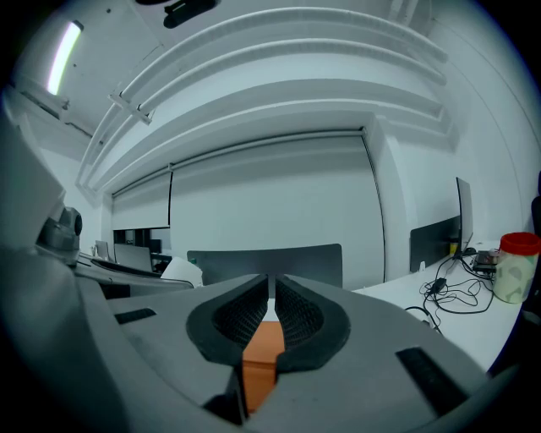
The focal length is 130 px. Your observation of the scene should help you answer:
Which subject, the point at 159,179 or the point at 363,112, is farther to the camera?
the point at 159,179

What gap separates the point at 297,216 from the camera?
0.853m

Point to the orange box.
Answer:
[263, 346]

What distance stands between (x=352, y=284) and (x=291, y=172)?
908mm

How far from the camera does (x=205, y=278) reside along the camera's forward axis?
2.048 ft

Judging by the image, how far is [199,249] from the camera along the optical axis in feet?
3.137

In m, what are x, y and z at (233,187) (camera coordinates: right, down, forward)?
(-0.293, -0.196, 0.958)

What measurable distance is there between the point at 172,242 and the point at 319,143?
1.541 m

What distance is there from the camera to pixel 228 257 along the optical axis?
612 millimetres

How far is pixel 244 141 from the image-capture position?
96.7cm

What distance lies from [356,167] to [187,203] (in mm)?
1423

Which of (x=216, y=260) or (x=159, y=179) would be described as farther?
(x=159, y=179)

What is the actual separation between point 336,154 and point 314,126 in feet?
0.881

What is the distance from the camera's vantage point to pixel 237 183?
0.958m

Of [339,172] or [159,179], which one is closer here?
[339,172]

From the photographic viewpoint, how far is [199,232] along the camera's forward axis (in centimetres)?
97.1

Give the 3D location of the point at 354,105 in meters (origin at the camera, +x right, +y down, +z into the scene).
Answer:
(0.579, -0.750, 0.640)

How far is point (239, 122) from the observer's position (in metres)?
0.769
